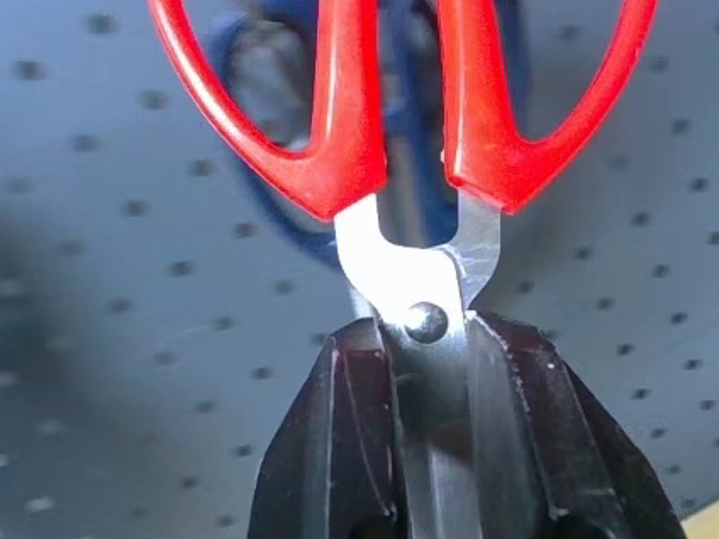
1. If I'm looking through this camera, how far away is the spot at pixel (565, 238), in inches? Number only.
9.3
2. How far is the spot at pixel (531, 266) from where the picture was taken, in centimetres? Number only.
23.8
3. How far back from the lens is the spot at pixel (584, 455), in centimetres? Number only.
7.1
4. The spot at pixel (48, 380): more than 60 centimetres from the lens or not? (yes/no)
No
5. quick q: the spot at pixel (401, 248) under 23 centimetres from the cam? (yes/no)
Yes
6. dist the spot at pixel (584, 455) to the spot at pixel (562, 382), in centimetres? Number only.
1.1
